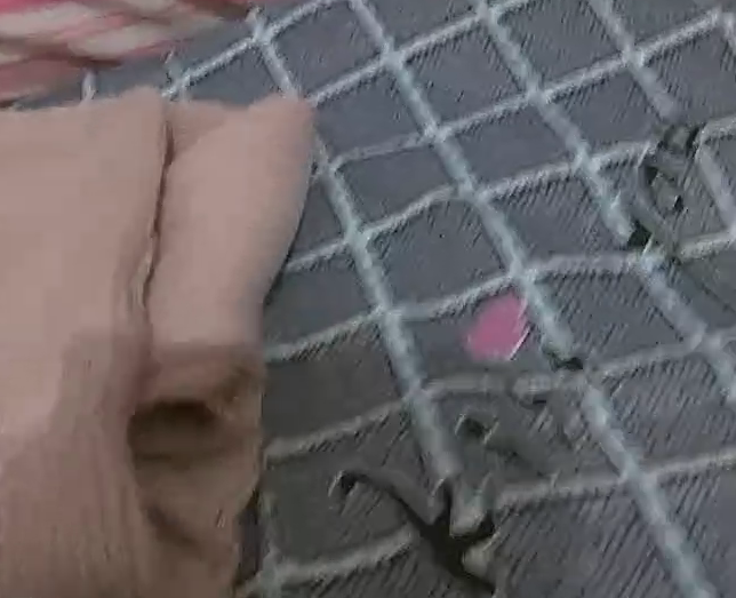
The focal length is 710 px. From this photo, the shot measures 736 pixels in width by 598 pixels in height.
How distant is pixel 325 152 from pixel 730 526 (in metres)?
0.18

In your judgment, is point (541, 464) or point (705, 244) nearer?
point (541, 464)

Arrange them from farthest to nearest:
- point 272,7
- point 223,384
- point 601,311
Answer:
1. point 272,7
2. point 601,311
3. point 223,384

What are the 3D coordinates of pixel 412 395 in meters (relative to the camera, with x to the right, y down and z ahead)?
(0.011, 0.023, 0.175)

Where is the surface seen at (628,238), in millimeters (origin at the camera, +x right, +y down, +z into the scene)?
(84, -22, 216)

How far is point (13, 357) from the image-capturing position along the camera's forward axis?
6.95 inches

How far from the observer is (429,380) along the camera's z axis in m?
0.18

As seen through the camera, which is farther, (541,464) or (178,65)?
(178,65)

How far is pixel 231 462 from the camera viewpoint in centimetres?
15.8

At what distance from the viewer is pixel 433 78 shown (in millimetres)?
259

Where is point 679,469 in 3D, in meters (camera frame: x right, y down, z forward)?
(0.073, 0.034, 0.147)

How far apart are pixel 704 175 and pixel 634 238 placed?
41 mm

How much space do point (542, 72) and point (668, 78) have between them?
48 mm

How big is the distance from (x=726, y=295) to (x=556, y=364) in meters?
0.07

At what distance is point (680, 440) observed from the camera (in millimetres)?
154

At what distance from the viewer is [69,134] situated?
0.898 feet

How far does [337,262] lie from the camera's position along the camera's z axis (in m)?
0.22

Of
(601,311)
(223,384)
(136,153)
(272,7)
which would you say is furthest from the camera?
(272,7)

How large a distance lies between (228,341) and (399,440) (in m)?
0.05

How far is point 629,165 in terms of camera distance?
0.748 feet

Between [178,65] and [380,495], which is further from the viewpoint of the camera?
[178,65]

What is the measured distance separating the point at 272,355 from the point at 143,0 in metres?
0.19

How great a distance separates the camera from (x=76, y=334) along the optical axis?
0.18 m
